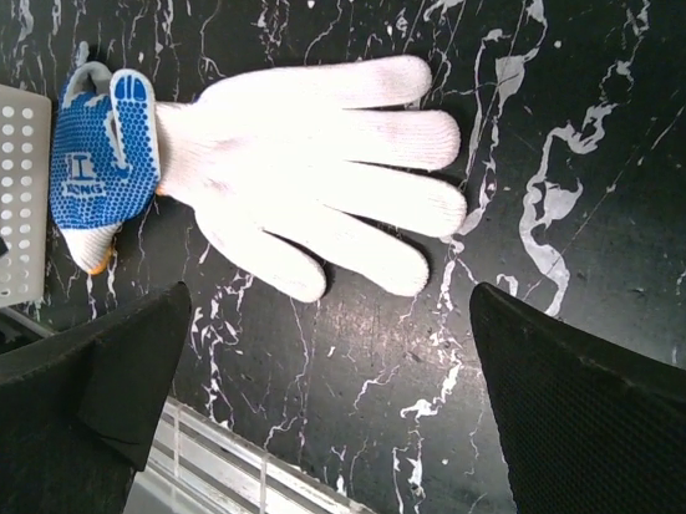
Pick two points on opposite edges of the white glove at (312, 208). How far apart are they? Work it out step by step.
Actual span ~ 13.1 cm
Endpoints: (300, 68), (320, 297)
Apparent span = sqrt((320 - 300)**2 + (297 - 68)**2) = 230 px
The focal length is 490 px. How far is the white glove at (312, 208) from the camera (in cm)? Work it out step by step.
Depth = focal length * actual span / apparent span = 490 * 13.1 / 230 = 27.9 cm
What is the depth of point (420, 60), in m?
0.24
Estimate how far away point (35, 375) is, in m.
0.08
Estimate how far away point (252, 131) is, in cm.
29.8
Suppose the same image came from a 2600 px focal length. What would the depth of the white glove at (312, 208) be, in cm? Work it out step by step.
Depth = focal length * actual span / apparent span = 2600 * 13.1 / 230 = 148.1 cm
